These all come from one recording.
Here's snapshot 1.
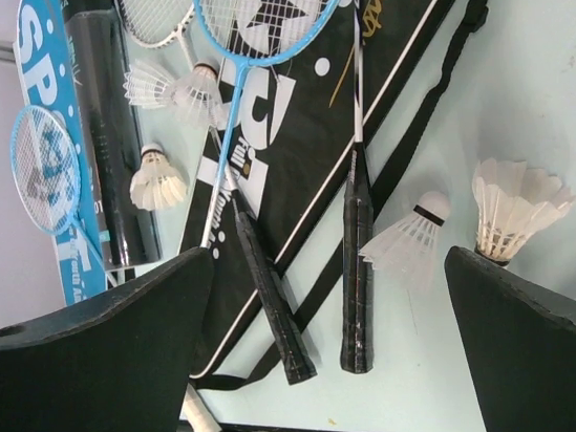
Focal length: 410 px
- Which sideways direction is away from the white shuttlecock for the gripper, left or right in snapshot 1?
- Left.
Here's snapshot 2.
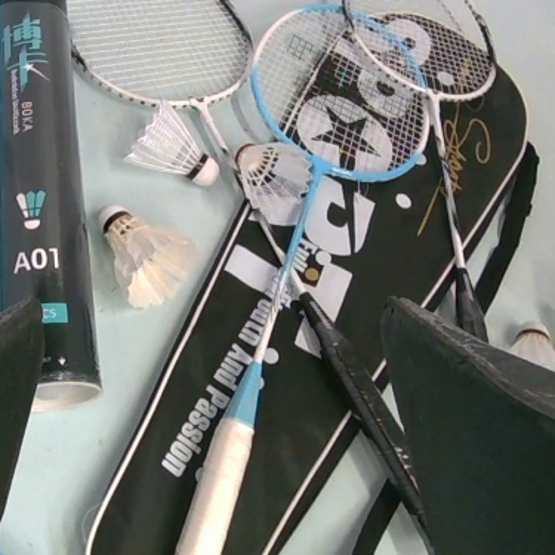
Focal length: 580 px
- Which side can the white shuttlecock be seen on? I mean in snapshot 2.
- Left.
